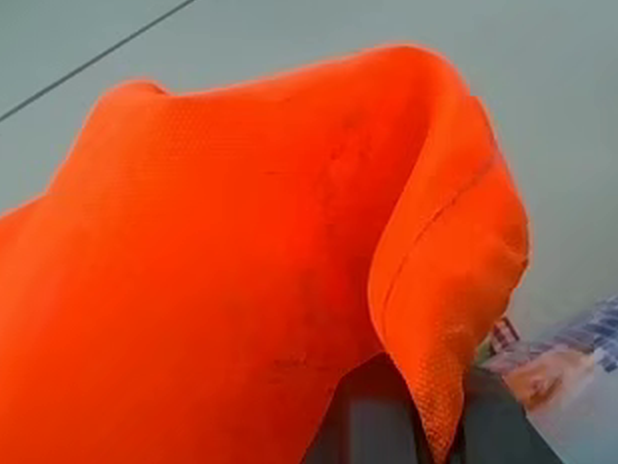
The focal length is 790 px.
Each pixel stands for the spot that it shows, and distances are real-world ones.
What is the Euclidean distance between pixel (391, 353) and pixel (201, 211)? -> About 37 mm.
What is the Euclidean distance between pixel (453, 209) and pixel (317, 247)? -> About 23 mm.
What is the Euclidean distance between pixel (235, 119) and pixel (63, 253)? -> About 29 mm.
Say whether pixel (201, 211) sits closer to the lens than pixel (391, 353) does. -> No.
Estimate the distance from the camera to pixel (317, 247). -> About 107 mm.
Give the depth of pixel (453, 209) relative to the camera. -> About 90 mm.
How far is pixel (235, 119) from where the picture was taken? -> About 109 mm.
